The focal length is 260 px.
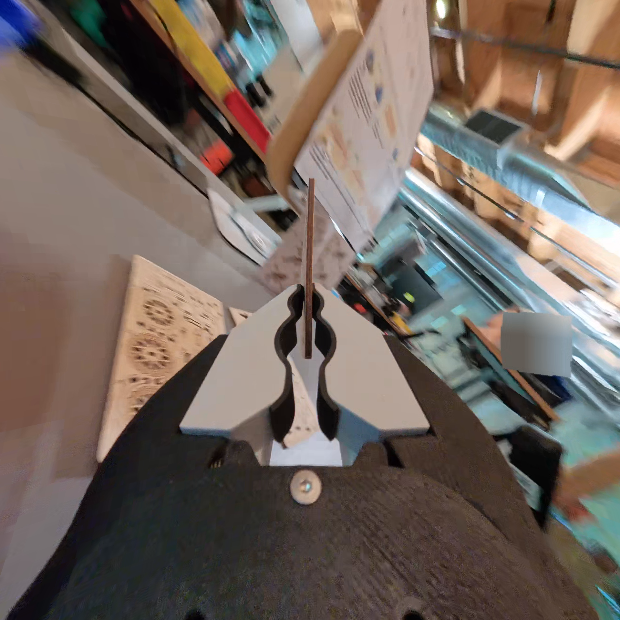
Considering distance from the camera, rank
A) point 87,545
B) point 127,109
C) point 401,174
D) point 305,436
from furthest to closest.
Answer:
point 401,174
point 127,109
point 305,436
point 87,545

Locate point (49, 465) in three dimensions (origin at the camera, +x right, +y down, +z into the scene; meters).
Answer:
(-0.113, 0.068, 0.113)

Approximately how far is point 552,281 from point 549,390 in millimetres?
3726

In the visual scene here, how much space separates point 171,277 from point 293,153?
0.797ft

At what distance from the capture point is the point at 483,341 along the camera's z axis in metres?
1.683

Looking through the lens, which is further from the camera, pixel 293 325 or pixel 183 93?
pixel 183 93

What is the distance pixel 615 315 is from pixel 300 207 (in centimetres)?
509.3

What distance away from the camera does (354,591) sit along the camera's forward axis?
1.52 inches

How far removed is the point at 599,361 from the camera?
396.3cm

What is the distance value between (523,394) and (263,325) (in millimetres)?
2016

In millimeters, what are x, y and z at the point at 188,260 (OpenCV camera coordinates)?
(-141, -58, 302)

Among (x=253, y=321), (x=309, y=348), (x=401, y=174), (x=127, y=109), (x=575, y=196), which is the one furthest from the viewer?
(x=575, y=196)

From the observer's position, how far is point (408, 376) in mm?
79

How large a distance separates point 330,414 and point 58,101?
0.425m

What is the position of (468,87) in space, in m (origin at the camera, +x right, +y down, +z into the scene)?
(1.975, -2.768, 3.243)

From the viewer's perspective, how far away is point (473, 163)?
10.427ft

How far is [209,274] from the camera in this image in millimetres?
322

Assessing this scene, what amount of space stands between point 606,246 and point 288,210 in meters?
4.114

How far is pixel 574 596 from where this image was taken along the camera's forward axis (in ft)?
0.135

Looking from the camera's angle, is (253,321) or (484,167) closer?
(253,321)

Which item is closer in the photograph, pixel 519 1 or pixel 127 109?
pixel 127 109

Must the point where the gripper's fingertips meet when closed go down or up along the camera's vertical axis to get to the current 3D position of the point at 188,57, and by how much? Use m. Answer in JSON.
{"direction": "up", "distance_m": 1.215}

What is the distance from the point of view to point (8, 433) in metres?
0.109

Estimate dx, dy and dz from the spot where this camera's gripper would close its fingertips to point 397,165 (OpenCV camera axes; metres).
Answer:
(0.185, -0.293, 0.399)

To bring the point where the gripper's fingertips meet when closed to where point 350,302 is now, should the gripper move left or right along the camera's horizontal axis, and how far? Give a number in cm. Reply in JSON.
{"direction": "right", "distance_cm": 56.6}

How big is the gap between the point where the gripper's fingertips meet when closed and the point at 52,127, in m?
0.303

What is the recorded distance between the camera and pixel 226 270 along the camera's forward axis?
0.367 meters
